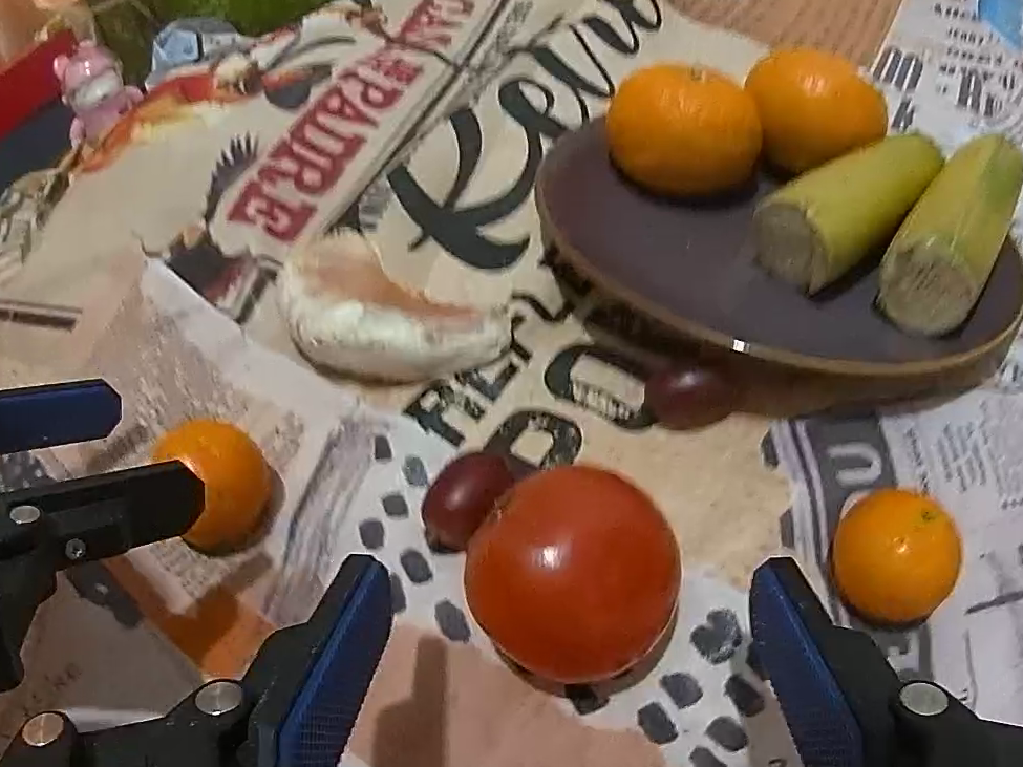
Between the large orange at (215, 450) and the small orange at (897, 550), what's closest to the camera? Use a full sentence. Of the large orange at (215, 450) and the small orange at (897, 550), the lower depth value goes to the small orange.
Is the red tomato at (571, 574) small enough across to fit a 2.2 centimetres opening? no
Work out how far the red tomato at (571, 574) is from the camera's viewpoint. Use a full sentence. The estimated depth of the red tomato at (571, 574) from the camera is 12.3 centimetres.
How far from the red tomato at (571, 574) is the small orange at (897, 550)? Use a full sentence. Measured in 3D, the distance from the small orange at (897, 550) to the red tomato at (571, 574) is 7.7 centimetres.
